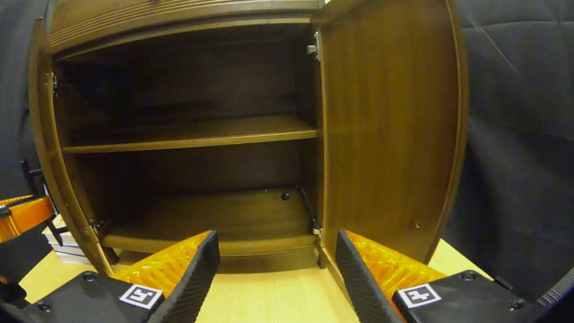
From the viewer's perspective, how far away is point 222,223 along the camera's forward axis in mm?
602

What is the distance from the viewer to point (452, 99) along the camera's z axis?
120 mm

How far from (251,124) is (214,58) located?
1.125 ft

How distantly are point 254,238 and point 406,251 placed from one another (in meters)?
0.404

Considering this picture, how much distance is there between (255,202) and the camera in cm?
72.6

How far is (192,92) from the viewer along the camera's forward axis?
67.6 centimetres

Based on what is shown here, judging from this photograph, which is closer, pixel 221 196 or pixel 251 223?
pixel 251 223

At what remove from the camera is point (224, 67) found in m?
0.665

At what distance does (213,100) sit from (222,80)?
77 millimetres

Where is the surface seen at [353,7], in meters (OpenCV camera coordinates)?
(0.072, -0.177, 0.195)

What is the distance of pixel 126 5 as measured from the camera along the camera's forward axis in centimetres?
26.9

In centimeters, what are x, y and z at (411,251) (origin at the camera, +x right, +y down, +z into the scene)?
(10.9, 9.3, 17.9)

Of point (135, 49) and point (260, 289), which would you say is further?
point (260, 289)

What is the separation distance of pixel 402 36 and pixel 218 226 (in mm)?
595

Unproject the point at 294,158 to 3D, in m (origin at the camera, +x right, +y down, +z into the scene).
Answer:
(0.025, -0.011, 0.828)

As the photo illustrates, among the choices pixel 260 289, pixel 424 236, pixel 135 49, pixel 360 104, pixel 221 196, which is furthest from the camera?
pixel 221 196

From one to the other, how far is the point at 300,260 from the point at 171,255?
0.547 metres

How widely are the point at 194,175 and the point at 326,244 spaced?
1.779ft

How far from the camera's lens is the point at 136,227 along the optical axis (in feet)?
1.766

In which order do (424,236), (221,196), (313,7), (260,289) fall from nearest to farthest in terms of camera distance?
(424,236) < (313,7) < (260,289) < (221,196)

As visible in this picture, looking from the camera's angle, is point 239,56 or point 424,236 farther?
point 239,56

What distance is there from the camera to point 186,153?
2.534ft

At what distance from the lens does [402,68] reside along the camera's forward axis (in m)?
0.161
